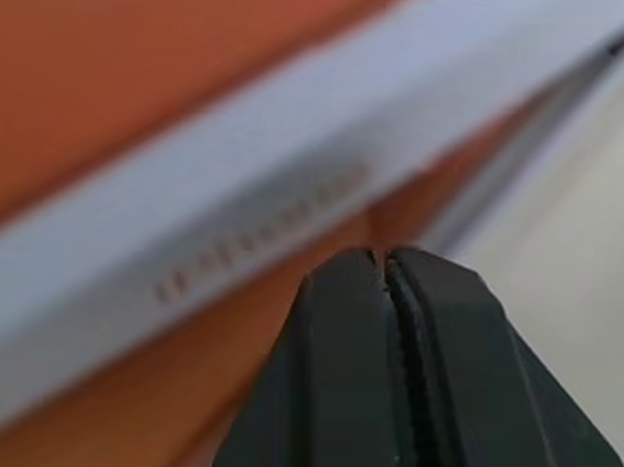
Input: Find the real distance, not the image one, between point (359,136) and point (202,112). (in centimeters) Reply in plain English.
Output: The segment joining point (359,136) and point (202,112) has a length of 1.9 cm.
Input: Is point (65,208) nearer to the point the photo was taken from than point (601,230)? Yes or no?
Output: Yes
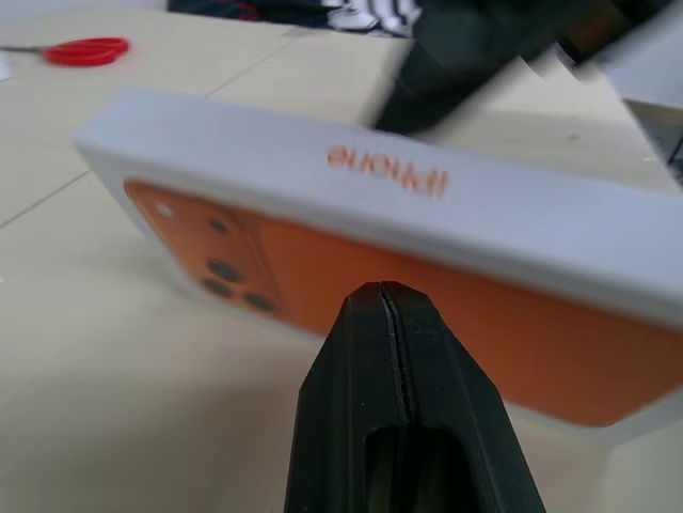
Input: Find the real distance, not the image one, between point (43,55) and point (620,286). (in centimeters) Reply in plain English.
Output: The segment joining point (43,55) and point (620,286) has a length of 59.0 cm.
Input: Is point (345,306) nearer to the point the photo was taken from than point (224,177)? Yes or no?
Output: Yes
